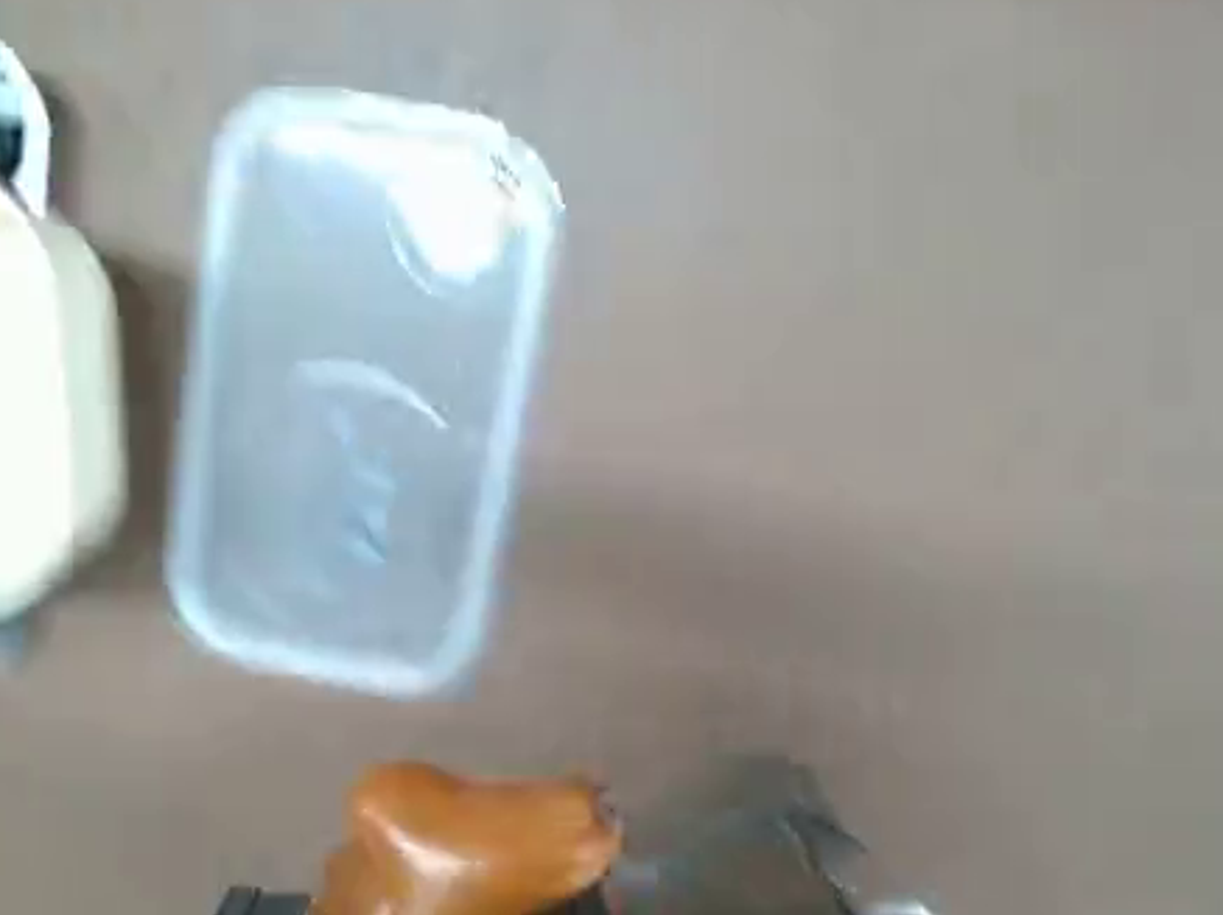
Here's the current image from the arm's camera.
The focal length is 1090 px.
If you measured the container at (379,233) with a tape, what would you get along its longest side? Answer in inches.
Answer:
7.7 inches
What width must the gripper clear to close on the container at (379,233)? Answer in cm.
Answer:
11.3 centimetres
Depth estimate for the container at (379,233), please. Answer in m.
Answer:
0.351 metres
